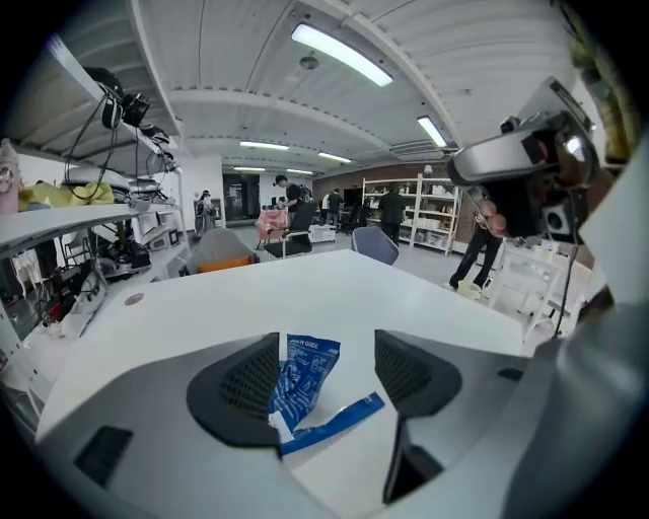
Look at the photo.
> Tell me how far into the scene the point at (x=410, y=252) sits, measured from the camera.
A) 1656cm B) 368cm C) 780cm D) 3516cm
B
> Need depth of the point at (x=337, y=130) from the camera.
A) 474cm B) 309cm
B
> distance camera the point at (x=421, y=161)
A) 368cm B) 3279cm C) 1582cm D) 763cm
A
> For this image, determine the depth of the point at (x=467, y=213).
A) 170cm B) 94cm C) 308cm
C
> Guess how far the point at (x=195, y=235) is from the lens.
A) 836cm B) 189cm C) 397cm
C
> Now find how far the point at (x=258, y=134) is from the point at (x=333, y=152).
A) 548cm B) 253cm
B
> Report the depth value at the point at (x=333, y=152).
A) 465cm B) 266cm C) 812cm D) 152cm
A
> What's the depth of the point at (x=258, y=134) in this frame?
A) 219cm B) 315cm C) 452cm
B
